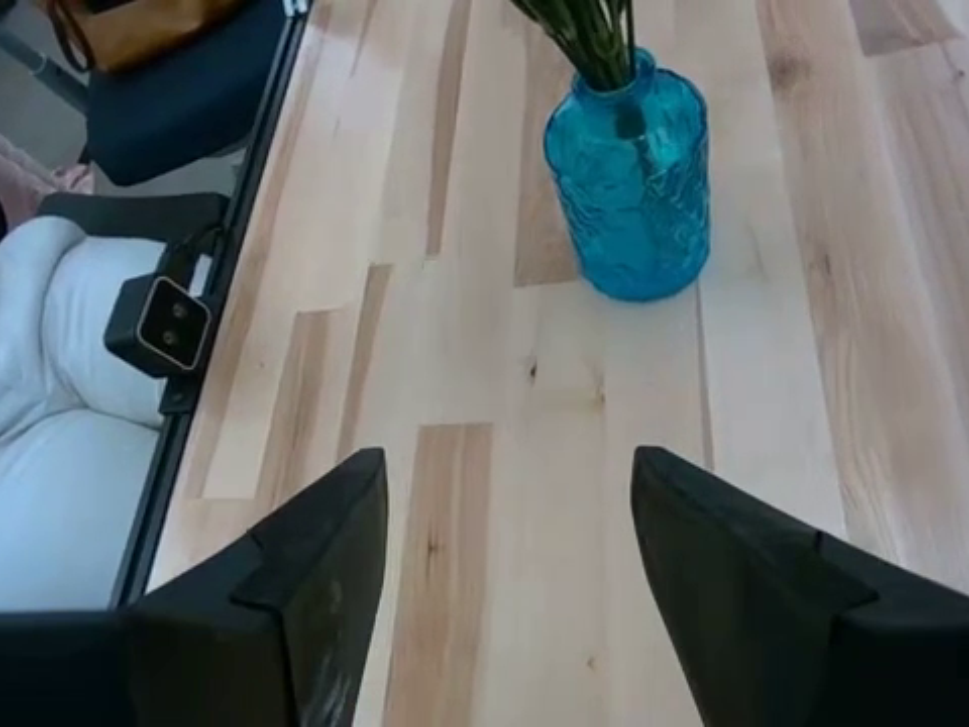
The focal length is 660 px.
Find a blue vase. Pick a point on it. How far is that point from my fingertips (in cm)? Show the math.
Where the fingertips would meet: at (513, 478), depth ≈ 10.9 cm
Blue vase: at (632, 150), depth ≈ 23.9 cm
Forward = object depth − fingertip depth = 23.9 − 10.9 = 13.0 cm
Right of the fingertips ≈ 5.7 cm
Down from the fingertips ≈ -9.8 cm
Total distance = √(forward² + right² + down²) = √(13.0² + 5.7² + (-9.8)²) = 17.2 cm
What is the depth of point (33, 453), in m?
0.598
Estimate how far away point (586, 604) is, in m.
0.261
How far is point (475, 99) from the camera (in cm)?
42.2
